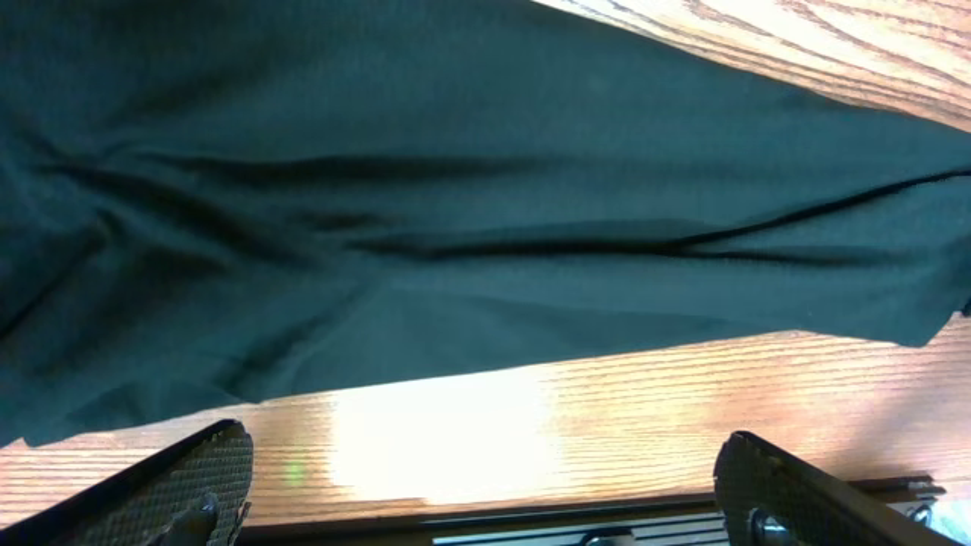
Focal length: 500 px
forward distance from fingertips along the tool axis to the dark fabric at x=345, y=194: 5.5 inches.
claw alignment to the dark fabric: Left by 2.5 inches; up by 0.3 inches.
